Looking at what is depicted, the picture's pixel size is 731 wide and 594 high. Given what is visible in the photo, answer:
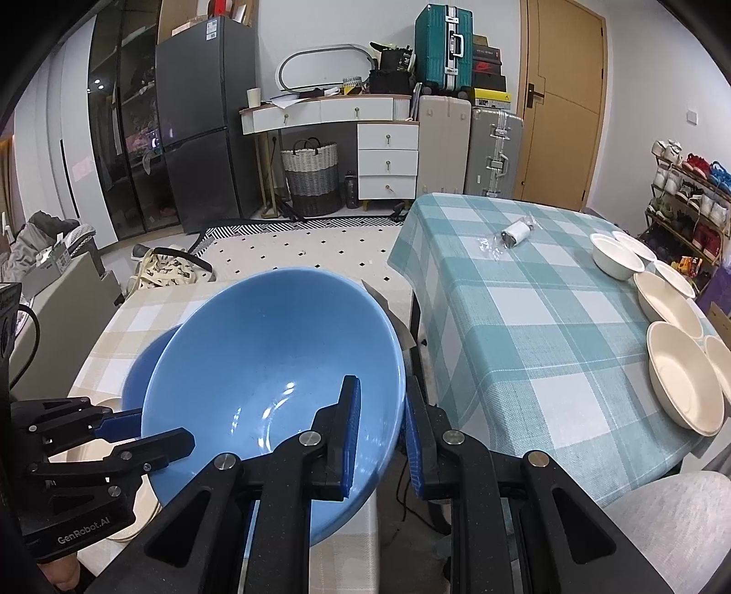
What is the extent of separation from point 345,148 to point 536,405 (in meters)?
1.775

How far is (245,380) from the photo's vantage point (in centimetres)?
18.8

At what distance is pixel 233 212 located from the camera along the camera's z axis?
4.939 ft

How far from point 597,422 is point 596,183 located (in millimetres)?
2799

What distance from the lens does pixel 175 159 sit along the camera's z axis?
1186 millimetres

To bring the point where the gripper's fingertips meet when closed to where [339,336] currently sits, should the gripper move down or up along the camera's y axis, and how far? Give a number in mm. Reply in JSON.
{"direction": "up", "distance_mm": 23}

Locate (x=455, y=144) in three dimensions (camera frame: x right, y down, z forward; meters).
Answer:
(0.434, -0.973, 1.334)

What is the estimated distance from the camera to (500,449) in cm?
20.3

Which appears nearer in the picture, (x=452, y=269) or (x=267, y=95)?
(x=452, y=269)

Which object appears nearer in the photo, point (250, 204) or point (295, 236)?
point (295, 236)

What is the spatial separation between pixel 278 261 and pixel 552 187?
7.494ft

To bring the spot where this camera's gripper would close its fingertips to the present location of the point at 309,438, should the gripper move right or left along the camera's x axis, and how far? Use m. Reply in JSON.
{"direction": "left", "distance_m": 0.023}

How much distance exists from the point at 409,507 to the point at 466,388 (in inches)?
14.88

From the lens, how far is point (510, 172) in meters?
1.409

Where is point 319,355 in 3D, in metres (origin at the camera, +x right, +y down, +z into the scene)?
(-0.041, 0.028, 0.189)

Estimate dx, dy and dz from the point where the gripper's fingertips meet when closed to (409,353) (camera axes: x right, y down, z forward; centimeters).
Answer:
(8.8, 7.5, 68.0)

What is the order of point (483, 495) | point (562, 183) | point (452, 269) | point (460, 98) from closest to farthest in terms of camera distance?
point (483, 495)
point (452, 269)
point (460, 98)
point (562, 183)

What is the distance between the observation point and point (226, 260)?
125.2cm

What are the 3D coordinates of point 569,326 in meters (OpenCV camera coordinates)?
(0.239, 0.014, 0.292)

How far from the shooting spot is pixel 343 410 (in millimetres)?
95

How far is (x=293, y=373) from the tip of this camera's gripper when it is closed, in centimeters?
9.2

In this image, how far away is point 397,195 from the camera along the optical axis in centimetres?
156.8

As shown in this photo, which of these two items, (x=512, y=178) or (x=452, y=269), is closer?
(x=452, y=269)

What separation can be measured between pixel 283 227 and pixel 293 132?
72.5cm

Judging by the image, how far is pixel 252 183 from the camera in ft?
5.150

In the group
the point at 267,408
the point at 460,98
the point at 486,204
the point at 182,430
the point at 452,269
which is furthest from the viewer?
the point at 460,98

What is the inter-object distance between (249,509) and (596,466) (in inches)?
10.25
